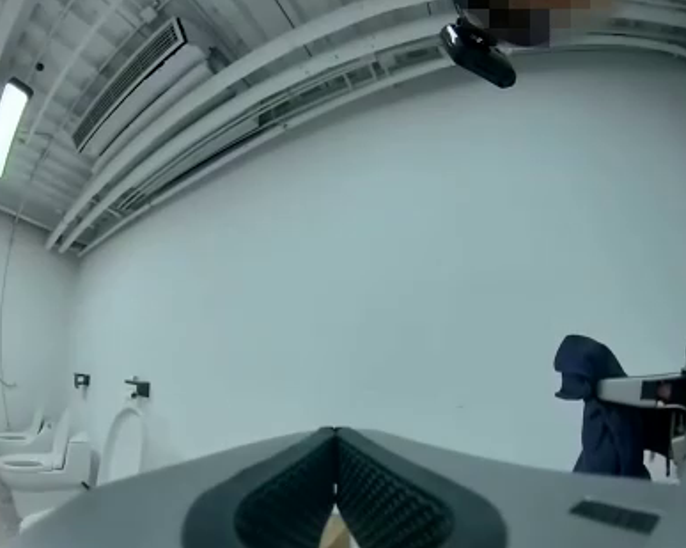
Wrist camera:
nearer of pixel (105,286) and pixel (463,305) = pixel (463,305)
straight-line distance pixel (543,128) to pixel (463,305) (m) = 0.86
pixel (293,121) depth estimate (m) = 1.35
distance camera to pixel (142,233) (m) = 1.84
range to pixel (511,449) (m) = 0.64
